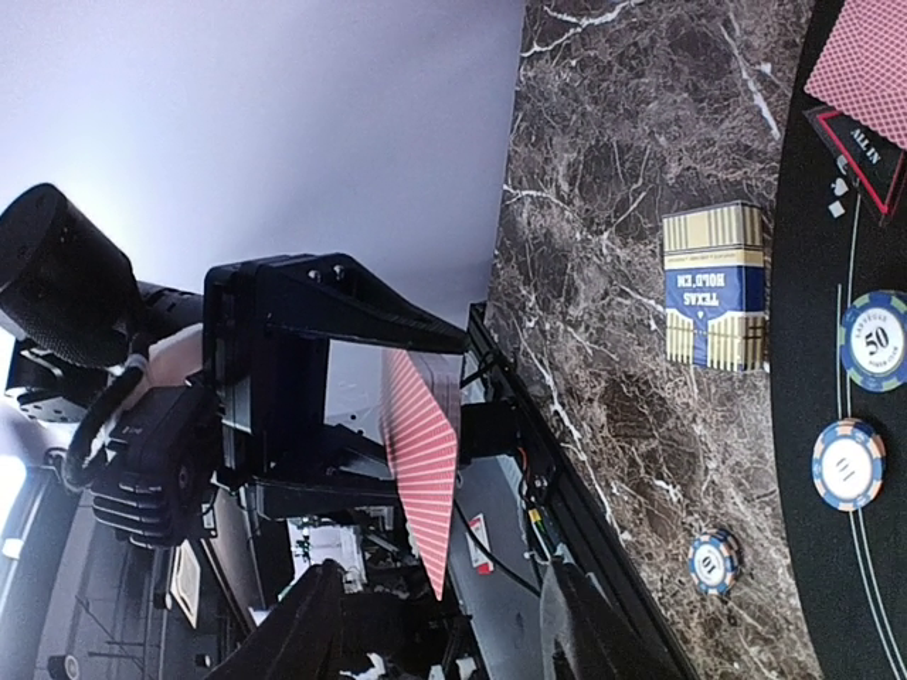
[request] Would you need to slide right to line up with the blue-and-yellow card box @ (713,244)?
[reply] Yes
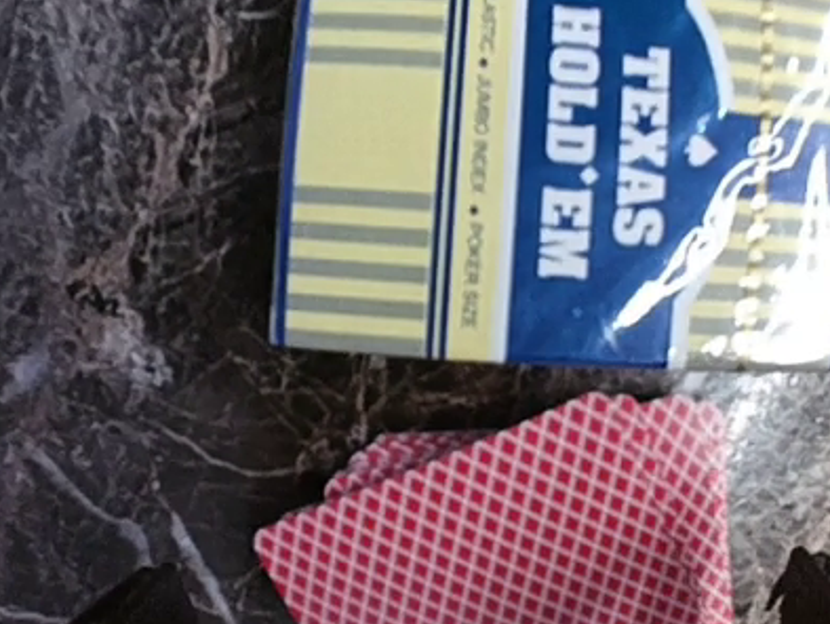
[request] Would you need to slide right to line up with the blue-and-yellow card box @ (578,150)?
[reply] Yes
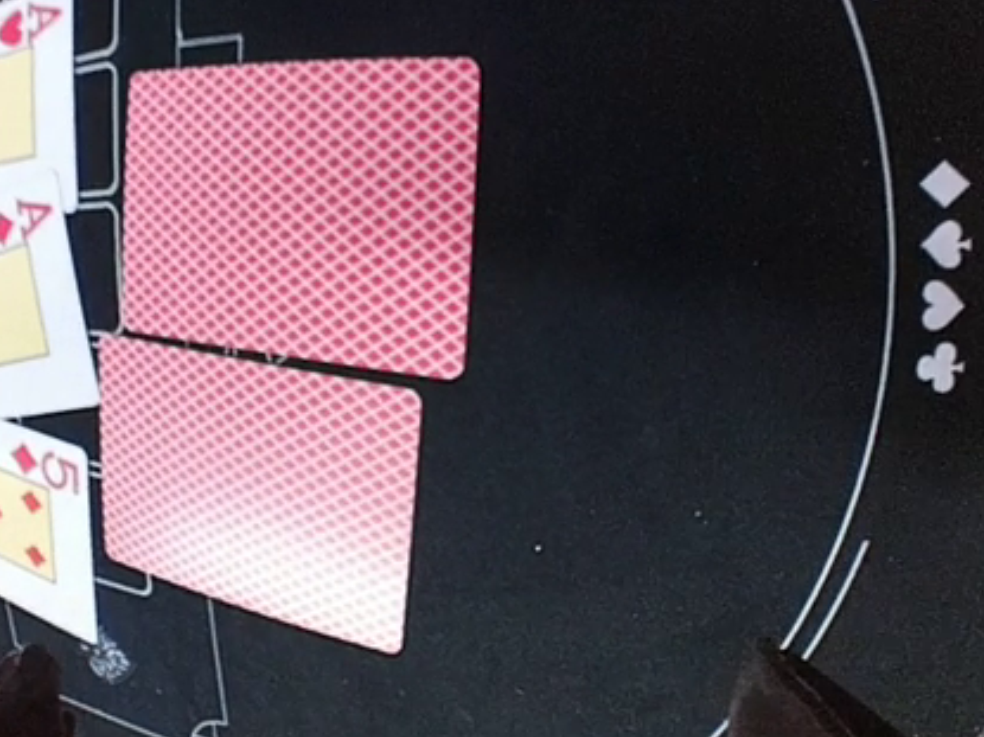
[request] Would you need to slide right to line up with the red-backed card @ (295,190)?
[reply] No
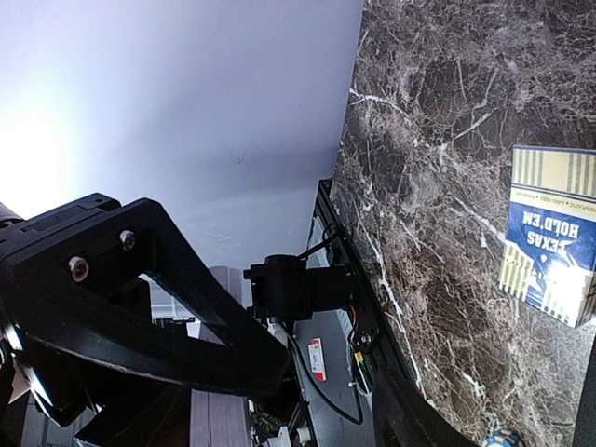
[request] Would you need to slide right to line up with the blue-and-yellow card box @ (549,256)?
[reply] Yes
